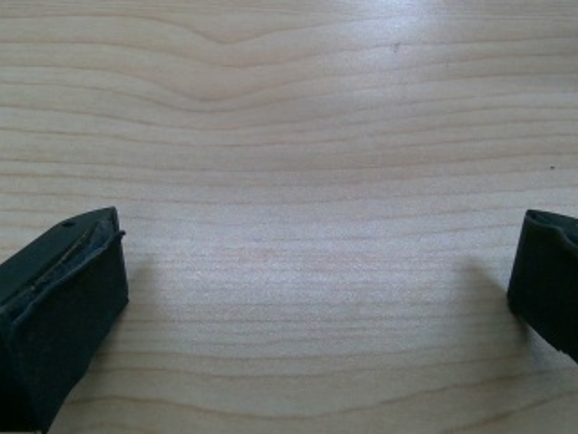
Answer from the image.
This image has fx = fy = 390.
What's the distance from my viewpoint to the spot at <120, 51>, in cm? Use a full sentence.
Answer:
From the lens, the spot at <120, 51> is about 12.8 centimeters away.
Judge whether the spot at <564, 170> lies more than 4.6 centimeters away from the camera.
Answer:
yes
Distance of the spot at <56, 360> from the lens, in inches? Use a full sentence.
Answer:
In this image, the depth of the spot at <56, 360> is roughly 2.4 inches.
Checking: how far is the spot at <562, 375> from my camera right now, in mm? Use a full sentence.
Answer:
The camera sees the spot at <562, 375> at a depth of 90 millimeters.
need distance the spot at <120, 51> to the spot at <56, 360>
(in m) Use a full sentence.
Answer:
The straight-line distance between the spot at <120, 51> and the spot at <56, 360> is 0.104 meters.
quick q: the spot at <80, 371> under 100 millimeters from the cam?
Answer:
yes
